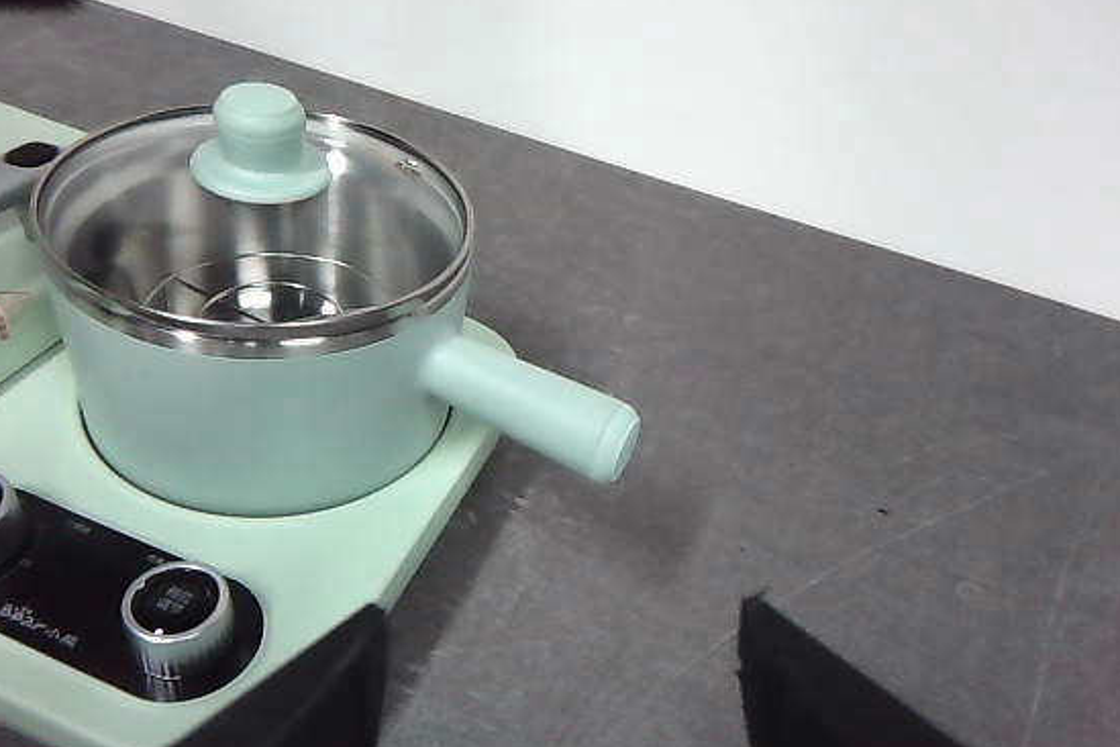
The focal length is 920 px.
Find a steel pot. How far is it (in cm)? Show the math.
Location: (262, 262)
Endpoints: (314, 114), (352, 496)
Apparent span = sqrt((352 - 314)**2 + (496 - 114)**2) = 384 px
Real span ~ 15.6 cm
Distance = focal length * real span / apparent span = 920 * 15.6 / 384 = 37.4 cm
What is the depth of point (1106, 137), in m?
0.625
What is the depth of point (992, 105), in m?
0.637
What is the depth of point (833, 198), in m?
0.708
